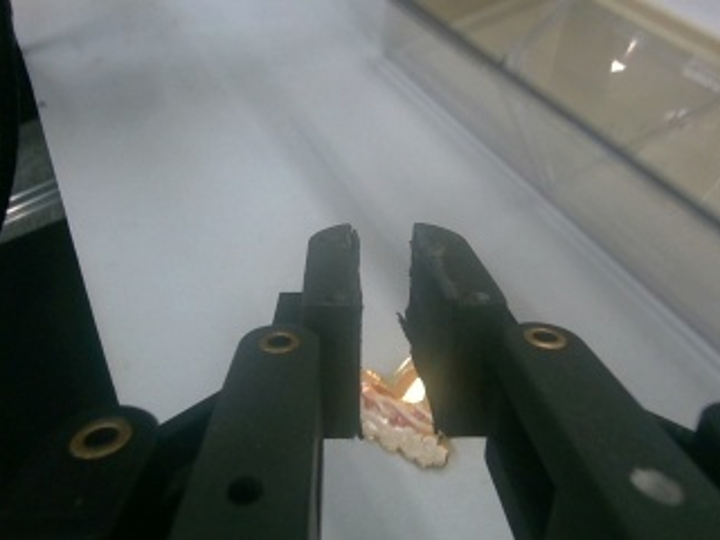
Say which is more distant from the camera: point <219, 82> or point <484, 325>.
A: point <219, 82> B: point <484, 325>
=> A
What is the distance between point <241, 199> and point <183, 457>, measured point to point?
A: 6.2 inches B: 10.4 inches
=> A
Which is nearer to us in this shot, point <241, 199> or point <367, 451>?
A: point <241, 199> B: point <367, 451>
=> B
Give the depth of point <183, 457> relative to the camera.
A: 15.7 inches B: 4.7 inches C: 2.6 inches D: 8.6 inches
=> C
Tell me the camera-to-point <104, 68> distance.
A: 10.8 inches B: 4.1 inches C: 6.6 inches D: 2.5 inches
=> A
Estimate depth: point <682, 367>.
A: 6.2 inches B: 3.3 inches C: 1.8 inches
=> A
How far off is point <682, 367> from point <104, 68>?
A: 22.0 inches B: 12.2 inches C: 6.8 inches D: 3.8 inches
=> B
